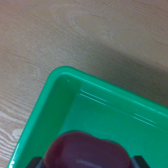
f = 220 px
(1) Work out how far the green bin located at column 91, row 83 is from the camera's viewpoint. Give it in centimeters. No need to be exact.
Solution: 30 cm
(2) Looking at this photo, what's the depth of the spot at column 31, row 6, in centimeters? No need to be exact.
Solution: 45 cm
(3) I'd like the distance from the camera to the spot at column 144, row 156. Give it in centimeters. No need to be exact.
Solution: 41 cm
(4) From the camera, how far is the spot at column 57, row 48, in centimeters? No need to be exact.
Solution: 44 cm
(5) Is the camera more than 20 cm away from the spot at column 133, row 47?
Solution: yes
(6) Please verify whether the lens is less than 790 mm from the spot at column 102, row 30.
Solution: yes
